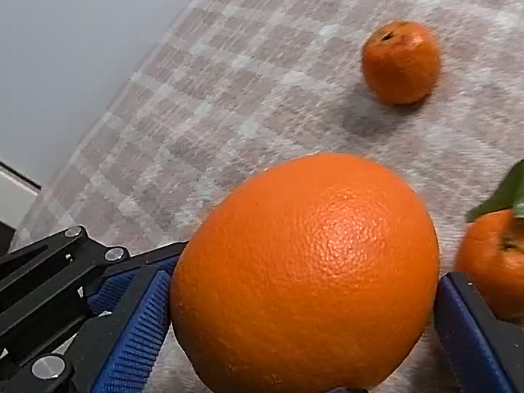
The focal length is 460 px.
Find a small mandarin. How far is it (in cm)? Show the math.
Location: (400, 61)
Edge pixels: (401, 20), (401, 105)
Apparent span = 105 − 20 = 85 px
True span ≈ 4.0 cm
Depth = focal length × true span / apparent span = 460 × 4.0 / 85 = 21.6 cm
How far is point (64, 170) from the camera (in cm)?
33.3
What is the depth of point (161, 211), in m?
0.26
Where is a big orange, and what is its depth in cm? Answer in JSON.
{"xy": [307, 275], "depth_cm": 9.5}
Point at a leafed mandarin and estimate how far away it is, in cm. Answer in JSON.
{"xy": [507, 261], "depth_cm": 13.2}
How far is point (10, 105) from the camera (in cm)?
31.6
